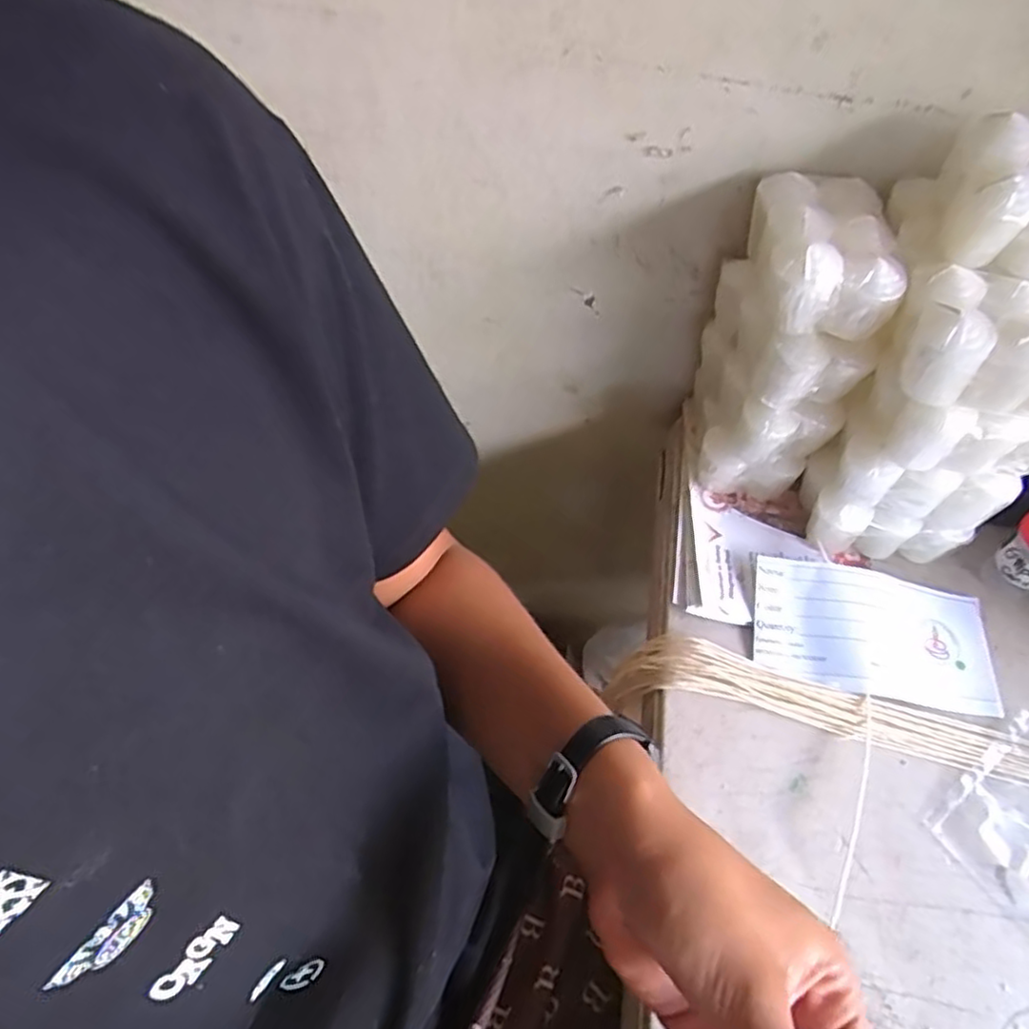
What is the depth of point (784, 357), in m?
0.422
